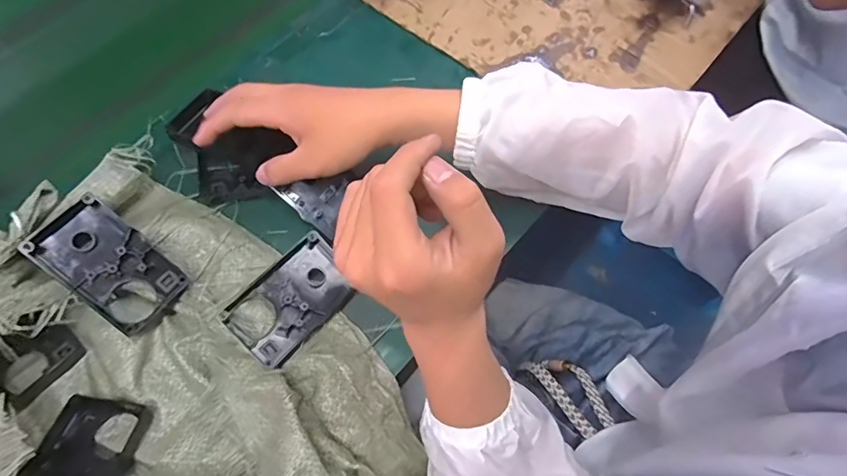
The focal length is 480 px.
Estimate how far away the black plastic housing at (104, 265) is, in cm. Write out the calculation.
Edge pixels: (52, 219), (171, 312)
Actual span ≈ 11.8 cm
Span in the image = sqrt((171 - 52)^2 + (312 - 219)^2) = 151 px
Distance from the camera = focal length * actual span / span in the image = 480 * 11.8 / 151 = 37.5 cm
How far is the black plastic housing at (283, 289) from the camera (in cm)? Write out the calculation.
Edge pixels: (235, 335), (331, 247)
Actual span ≈ 10.4 cm
Span in the image = sqrt((331 - 235)^2 + (335 - 247)^2) = 130 px
Distance from the camera = focal length * actual span / span in the image = 480 * 10.4 / 130 = 38.4 cm
